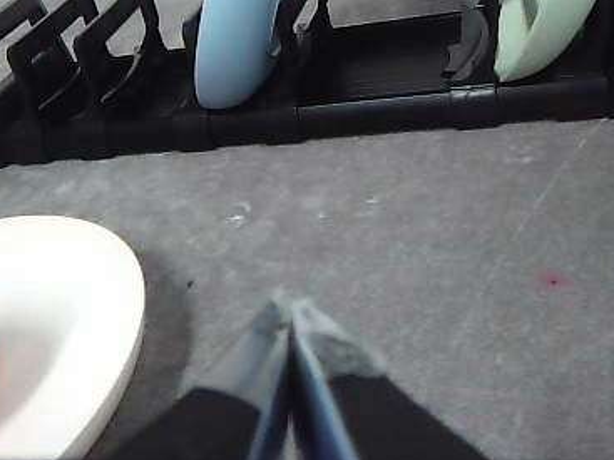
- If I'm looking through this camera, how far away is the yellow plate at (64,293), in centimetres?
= 35.8
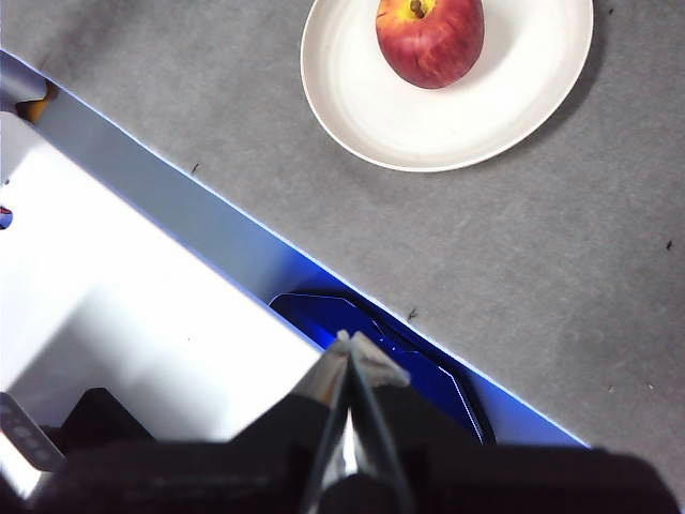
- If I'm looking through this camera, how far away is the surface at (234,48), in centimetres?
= 41.5
